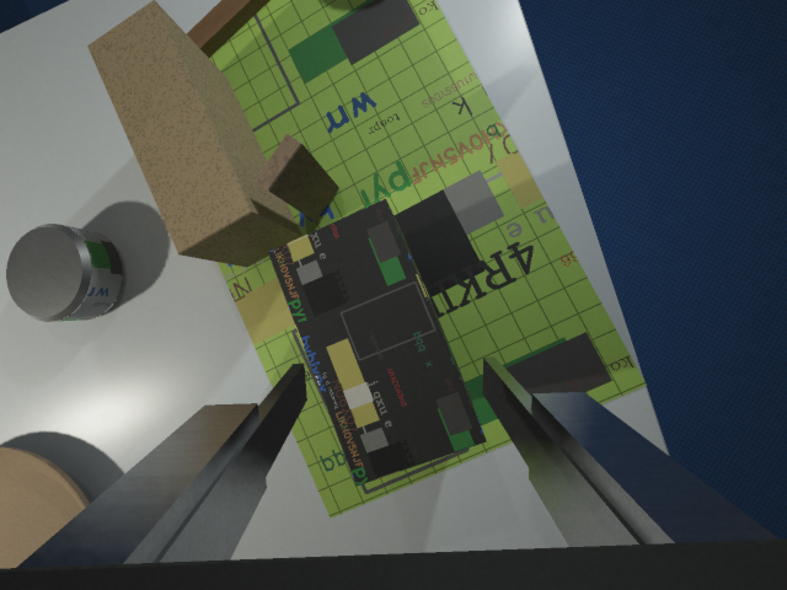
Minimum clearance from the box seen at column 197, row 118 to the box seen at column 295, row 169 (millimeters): 10
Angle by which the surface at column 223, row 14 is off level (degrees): 0
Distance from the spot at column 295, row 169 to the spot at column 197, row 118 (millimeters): 72
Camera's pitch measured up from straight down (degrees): 8
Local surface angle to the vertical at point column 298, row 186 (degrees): 0
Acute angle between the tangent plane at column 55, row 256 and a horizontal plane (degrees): 0
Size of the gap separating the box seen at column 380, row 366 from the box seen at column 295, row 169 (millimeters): 44
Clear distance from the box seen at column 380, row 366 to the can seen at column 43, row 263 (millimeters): 197
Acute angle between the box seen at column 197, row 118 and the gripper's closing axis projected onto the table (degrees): 65
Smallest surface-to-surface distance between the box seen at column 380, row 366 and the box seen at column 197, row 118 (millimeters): 37
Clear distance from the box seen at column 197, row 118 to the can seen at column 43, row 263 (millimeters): 107
